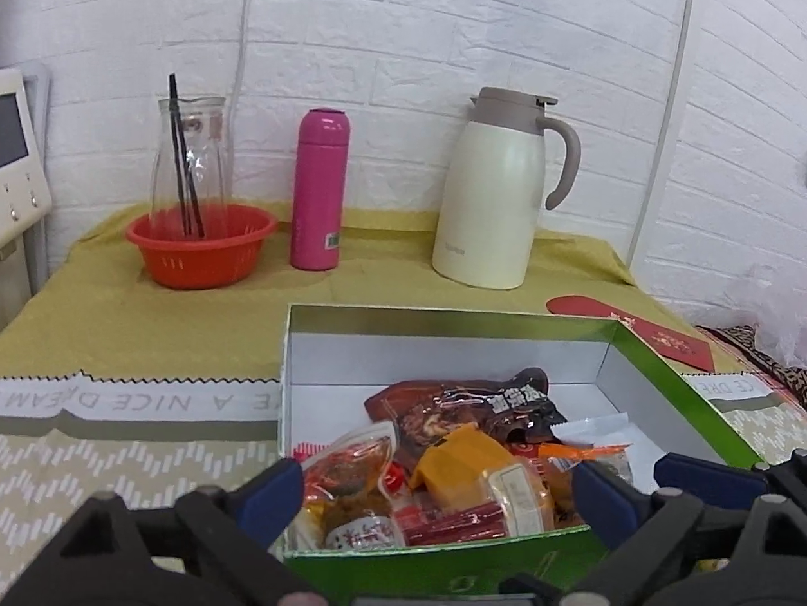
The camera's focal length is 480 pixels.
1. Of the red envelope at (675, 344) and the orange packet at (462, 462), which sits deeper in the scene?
the red envelope
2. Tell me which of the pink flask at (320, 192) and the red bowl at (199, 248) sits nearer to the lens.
the red bowl
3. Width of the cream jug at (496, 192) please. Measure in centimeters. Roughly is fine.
around 15 cm
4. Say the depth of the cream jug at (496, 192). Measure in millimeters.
around 572 mm
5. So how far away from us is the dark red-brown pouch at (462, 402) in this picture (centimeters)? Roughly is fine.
around 34 cm
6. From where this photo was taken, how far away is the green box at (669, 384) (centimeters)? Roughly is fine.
around 34 cm
